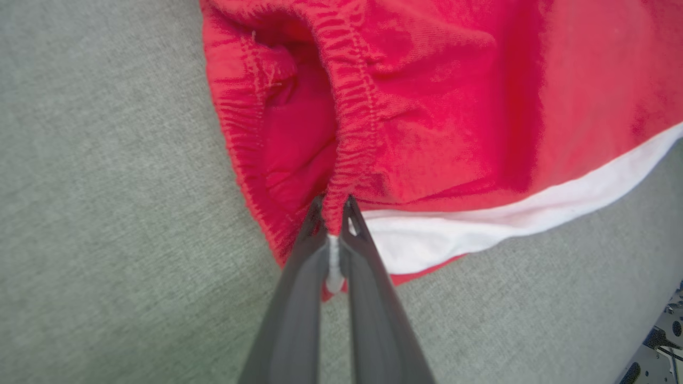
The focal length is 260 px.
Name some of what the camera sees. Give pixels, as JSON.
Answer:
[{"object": "white band", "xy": [434, 238]}]

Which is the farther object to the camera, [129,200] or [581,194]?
[581,194]

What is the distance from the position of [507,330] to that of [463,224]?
0.193 ft

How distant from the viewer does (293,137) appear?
0.109 meters

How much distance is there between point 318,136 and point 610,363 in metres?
0.208

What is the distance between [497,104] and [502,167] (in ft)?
0.106

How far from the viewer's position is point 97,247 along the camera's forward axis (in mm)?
94

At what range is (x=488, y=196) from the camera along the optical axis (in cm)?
12.1

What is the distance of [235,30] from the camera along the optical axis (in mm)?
99

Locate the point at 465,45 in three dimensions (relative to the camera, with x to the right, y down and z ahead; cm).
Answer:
(5.8, -6.4, 11.8)

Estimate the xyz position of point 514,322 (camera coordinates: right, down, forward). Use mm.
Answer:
(85, 67, 123)

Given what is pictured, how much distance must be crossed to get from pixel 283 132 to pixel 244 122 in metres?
0.016

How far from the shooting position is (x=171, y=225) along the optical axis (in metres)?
0.099

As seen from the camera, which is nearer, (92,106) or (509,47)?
(92,106)

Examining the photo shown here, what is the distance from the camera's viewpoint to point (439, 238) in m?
0.112

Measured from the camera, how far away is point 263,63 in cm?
9.9

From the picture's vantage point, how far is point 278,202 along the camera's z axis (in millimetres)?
106
